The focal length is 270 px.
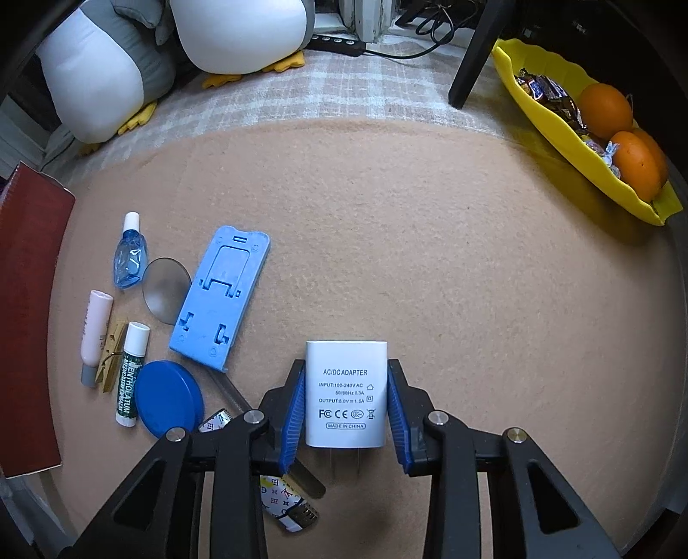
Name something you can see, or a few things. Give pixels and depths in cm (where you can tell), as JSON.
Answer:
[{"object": "blue stand", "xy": [221, 296], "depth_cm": 12.9}, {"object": "adapter", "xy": [346, 394], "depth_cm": 10.4}, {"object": "lens", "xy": [165, 289], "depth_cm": 13.6}, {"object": "blue bottle", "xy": [129, 255], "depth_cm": 13.6}, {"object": "pink tube", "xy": [96, 333]}, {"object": "blue lid", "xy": [170, 397], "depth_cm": 11.9}]

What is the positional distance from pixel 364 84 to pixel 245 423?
0.241 m

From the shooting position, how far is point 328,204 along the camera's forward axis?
0.483ft

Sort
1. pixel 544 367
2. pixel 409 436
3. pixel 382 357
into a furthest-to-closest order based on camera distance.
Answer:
pixel 544 367
pixel 382 357
pixel 409 436

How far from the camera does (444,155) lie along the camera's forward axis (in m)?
0.151

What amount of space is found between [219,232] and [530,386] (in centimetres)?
20.8

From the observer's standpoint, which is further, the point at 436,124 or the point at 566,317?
the point at 436,124

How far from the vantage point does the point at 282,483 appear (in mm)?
116

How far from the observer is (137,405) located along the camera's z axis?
118 millimetres

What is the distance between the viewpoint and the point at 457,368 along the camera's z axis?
13.0 cm

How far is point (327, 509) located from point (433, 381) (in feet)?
0.321

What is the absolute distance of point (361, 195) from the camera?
0.484 feet

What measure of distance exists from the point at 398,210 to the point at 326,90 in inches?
5.03

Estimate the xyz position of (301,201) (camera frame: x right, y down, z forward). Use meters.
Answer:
(-0.026, -0.058, 0.148)

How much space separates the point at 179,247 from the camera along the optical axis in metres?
0.147

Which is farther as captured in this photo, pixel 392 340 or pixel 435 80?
pixel 435 80

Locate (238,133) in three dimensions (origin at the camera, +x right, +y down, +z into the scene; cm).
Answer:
(-8.0, -12.5, 16.1)

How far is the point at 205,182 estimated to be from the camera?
0.506 ft
